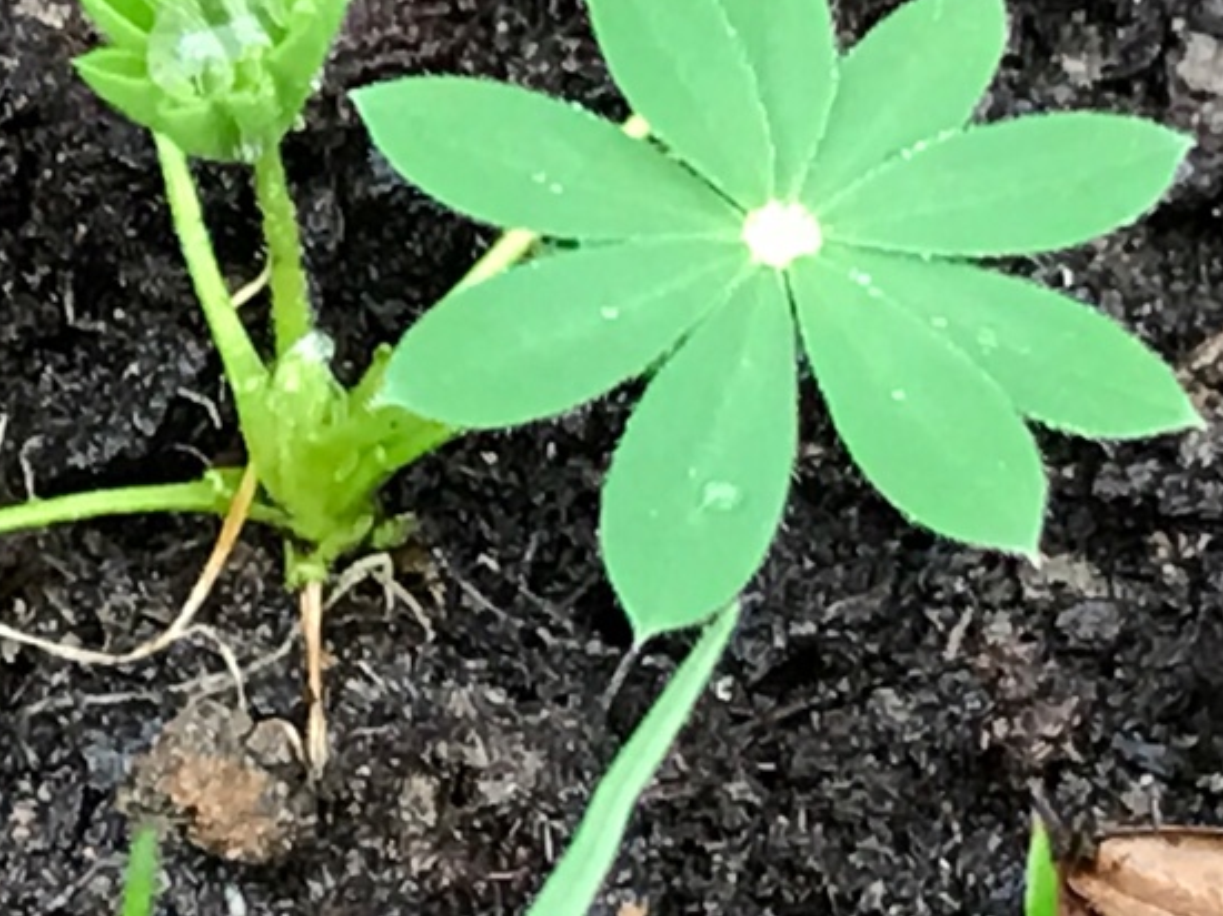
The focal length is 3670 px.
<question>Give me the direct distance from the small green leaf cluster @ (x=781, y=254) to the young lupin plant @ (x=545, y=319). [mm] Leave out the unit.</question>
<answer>14</answer>
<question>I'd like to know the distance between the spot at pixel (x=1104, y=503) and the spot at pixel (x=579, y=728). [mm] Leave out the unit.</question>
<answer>34</answer>
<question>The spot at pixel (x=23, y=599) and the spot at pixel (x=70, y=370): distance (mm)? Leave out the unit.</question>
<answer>15</answer>
